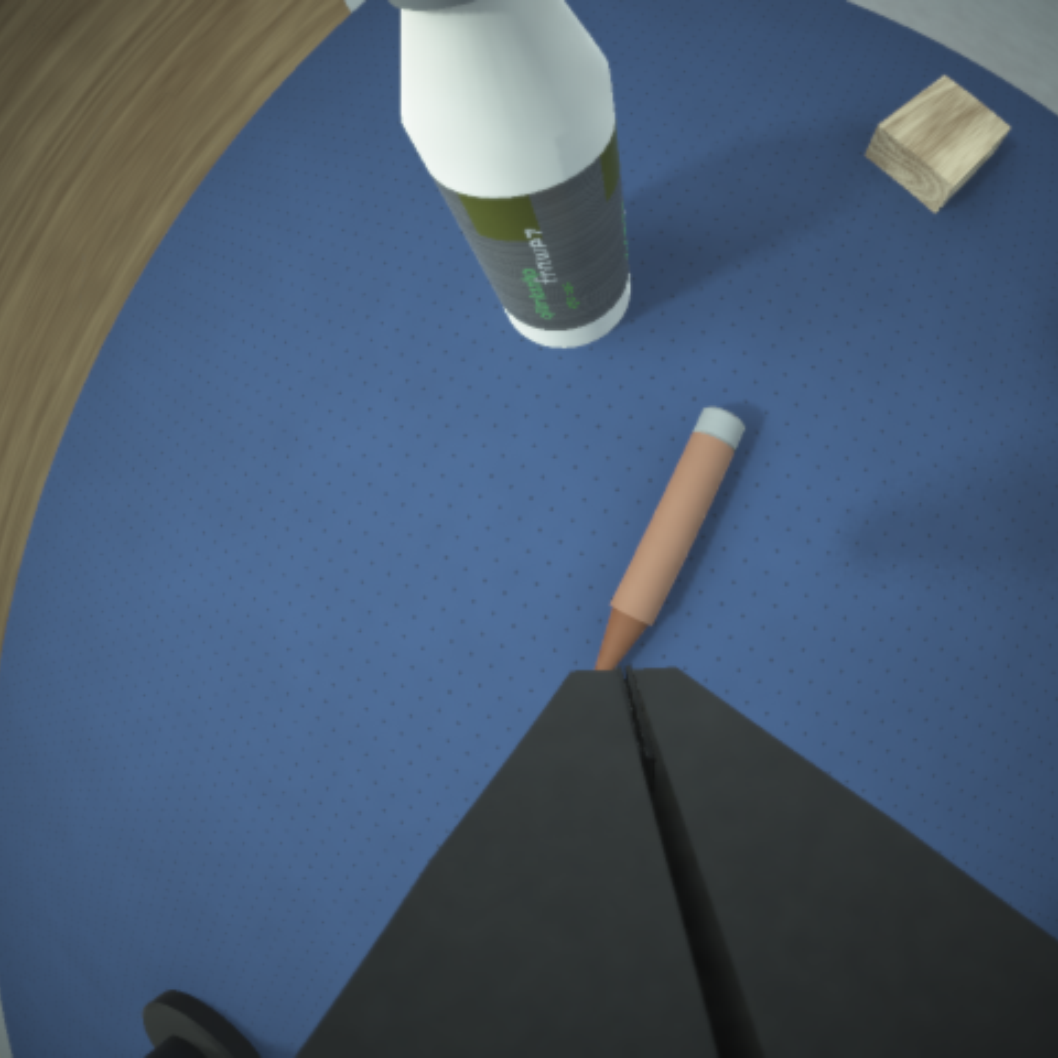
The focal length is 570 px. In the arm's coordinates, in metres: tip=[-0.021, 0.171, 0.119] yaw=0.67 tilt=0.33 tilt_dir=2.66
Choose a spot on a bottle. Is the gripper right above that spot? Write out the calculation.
Bottle: pixel (523, 155)
Spot straight below the gripper: (632, 648)
Gap right in the image ≈ -0.015 m
Gap up in the image ≈ 0.108 m
Image right, in the arm's axes = (cos(yaw), sin(yaw)) = (cos(0.67), sin(0.67)) = (0.784, 0.621)
Image up, in the arm's axes = (-sin(yaw), cos(yaw)) = (-0.621, 0.784)
Move = gap right × image right + gap up × image up = -0.015 × (0.784, 0.621) + 0.108 × (-0.621, 0.784) = (-0.079, 0.075) m
Target = tip + move = (-0.021, 0.171) + (-0.079, 0.075) = (-0.100, 0.246) m
Length of the move = √((-0.079)² + 0.075²) = 0.109 m
Lined up (within 0.02 m)? 0.109 ≥ 0.02, so no
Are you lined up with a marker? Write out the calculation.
Marker: pixel (671, 532)
Spot straight below the gripper: (632, 648)
Gap right in the image ≈ 0.013 m
Gap up in the image ≈ 0.037 m
Image right, in the arm's axes = (cos(yaw), sin(yaw)) = (cos(0.67), sin(0.67)) = (0.784, 0.621)
Image up, in the arm's axes = (-sin(yaw), cos(yaw)) = (-0.621, 0.784)
Move = gap right × image right + gap up × image up = 0.013 × (0.784, 0.621) + 0.037 × (-0.621, 0.784) = (-0.013, 0.037) m
Target = tip + move = (-0.021, 0.171) + (-0.013, 0.037) = (-0.034, 0.208) m
Length of the move = √((-0.013)² + 0.037²) = 0.039 m
Lined up (within 0.02 m)? 0.039 ≥ 0.02, so no
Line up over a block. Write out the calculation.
Block: pixel (937, 142)
Spot straight below the gripper: (632, 648)
Gap right in the image ≈ 0.145 m
Gap up in the image ≈ 0.199 m
Image right, in the arm's axes = (cos(yaw), sin(yaw)) = (cos(0.67), sin(0.67)) = (0.784, 0.621)
Image up, in the arm's axes = (-sin(yaw), cos(yaw)) = (-0.621, 0.784)
Move = gap right × image right + gap up × image up = 0.145 × (0.784, 0.621) + 0.199 × (-0.621, 0.784) = (-0.010, 0.246) m
Target = tip + move = (-0.021, 0.171) + (-0.010, 0.246) = (-0.031, 0.417) m
Length of the move = √((-0.010)² + 0.246²) = 0.246 m
Lined up before the move (within 0.02 m)? 0.246 ≥ 0.02, so no
